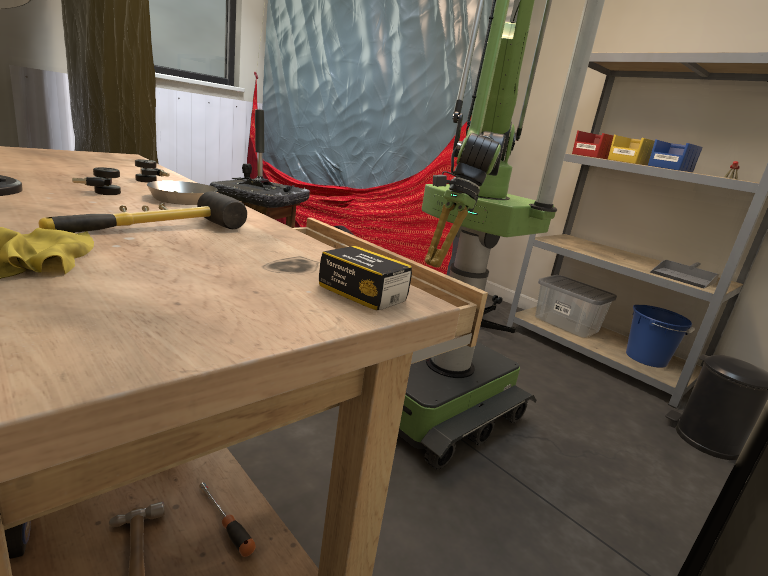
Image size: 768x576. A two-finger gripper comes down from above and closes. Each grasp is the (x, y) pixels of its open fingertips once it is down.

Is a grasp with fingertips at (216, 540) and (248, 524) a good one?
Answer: Yes

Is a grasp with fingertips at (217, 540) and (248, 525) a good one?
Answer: Yes

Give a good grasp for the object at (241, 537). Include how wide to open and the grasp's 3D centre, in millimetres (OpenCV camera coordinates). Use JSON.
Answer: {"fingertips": [[227, 553], [251, 532]], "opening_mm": 64, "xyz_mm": [-300, 529, 953]}

